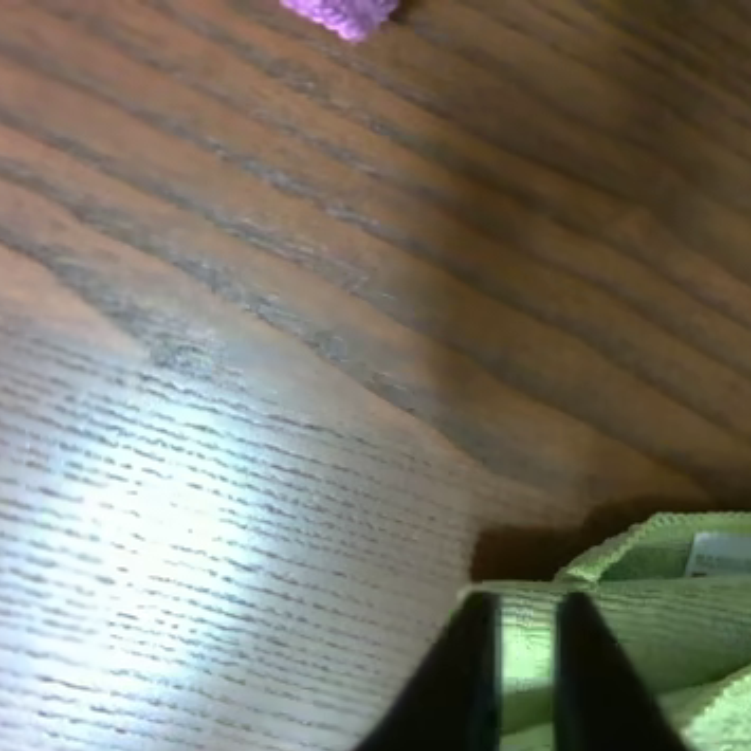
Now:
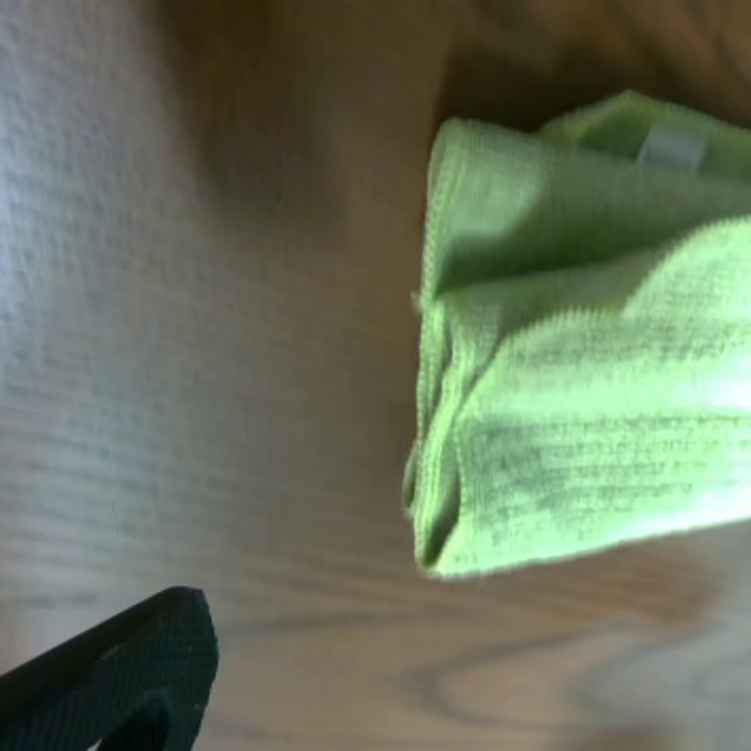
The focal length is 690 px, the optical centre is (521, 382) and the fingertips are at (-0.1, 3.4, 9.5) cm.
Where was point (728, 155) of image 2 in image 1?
out of view
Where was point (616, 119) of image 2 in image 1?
[643, 546]
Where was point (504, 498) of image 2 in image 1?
out of view
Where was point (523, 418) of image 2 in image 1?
out of view
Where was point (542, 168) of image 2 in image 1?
[560, 617]
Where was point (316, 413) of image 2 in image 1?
out of view
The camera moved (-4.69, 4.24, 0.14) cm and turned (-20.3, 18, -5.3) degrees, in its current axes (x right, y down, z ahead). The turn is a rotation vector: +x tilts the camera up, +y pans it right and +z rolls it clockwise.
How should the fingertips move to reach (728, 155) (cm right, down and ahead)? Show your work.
Match in image 1: out of view, so can't triangulate
Estimated depth ≈ 19.0 cm
Right of the camera = (x - centre x) * depth / focal length = (728 - 521) * 19.0 / 690 = 5.7 cm
Down from the camera = (y - centre y) * depth / focal length = (155 - 382) * 19.0 / 690 = -6.3 cm
Offset = (right, down, depth) - fingertips = (5.7, -6.3, 19.0) - (-0.1, 3.4, 9.5) = (5.8, -9.7, 9.5) cm
Between the fingers? no
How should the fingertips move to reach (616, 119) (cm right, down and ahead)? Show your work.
Match in image 1: (643, 546)
Lens distortion: small
Corrected for the turn = (643, 546) rotated by (20.3, -18, 5.3) degrees = (418, 297)
Disparity in x = 418 - 616 = -198 px
Pixels from centre = 418 - 521 = -103 px
Depth = (focal length * move right - pixels from centre * move ahead) / disparity = (690 * (-4.69) - (-103) * 0.14) / (-198) = (-3236.1 - (-14.42)) / (-198) = -3221.68 / (-198) = 16.3 cm
Right of the camera = (x - centre x) * depth / focal length = (616 - 521) * 16.3 / 690 = 2.2 cm
Down from the camera = (y - centre y) * depth / focal length = (119 - 382) * 16.3 / 690 = -6.2 cm
Offset = (right, down, depth) - fingertips = (2.2, -6.2, 16.3) - (-0.1, 3.4, 9.5) = (2.3, -9.6, 6.8) cm
Between the fingers? no
